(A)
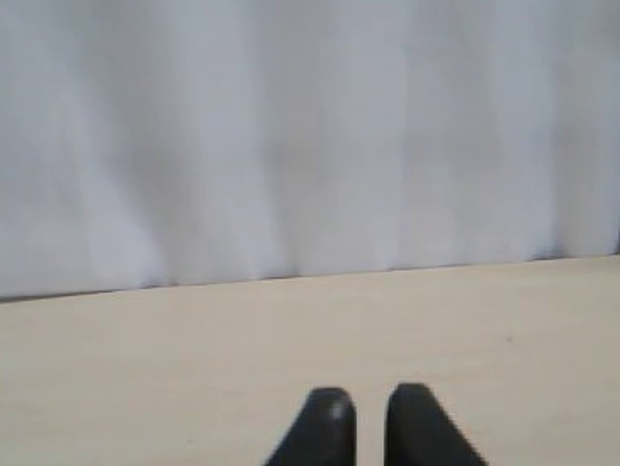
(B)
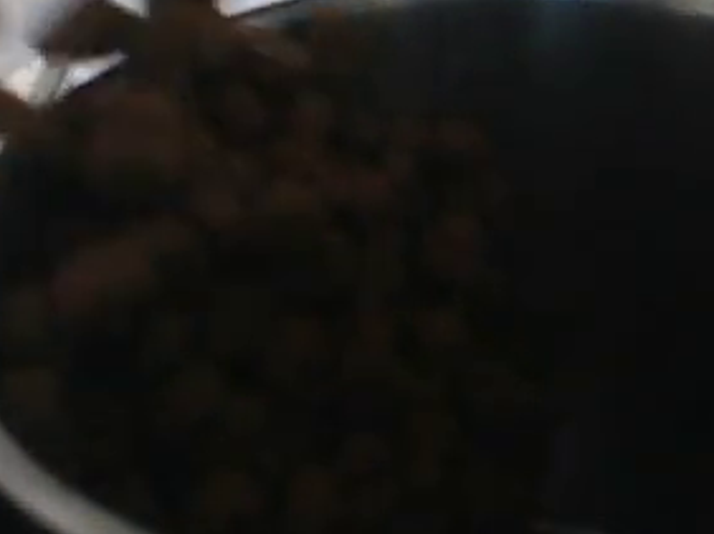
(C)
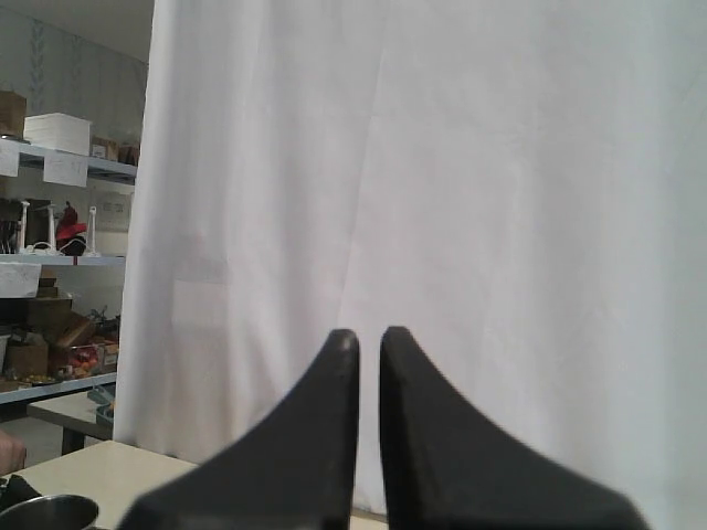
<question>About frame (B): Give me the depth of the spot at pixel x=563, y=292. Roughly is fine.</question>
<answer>15 cm.</answer>
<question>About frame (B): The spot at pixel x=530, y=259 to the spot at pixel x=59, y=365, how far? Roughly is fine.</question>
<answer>6 cm.</answer>
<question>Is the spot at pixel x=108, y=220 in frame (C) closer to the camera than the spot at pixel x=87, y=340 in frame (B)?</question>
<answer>No.</answer>
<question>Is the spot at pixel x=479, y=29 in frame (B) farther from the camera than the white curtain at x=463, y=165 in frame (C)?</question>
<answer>No.</answer>
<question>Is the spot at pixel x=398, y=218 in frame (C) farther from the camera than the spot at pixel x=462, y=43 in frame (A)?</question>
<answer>Yes.</answer>
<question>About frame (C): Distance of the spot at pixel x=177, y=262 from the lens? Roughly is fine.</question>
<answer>89 cm.</answer>
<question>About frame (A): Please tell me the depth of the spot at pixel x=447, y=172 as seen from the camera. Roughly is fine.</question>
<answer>68 cm.</answer>
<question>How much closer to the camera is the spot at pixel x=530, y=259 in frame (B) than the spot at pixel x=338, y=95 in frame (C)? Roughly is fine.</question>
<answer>64 cm.</answer>
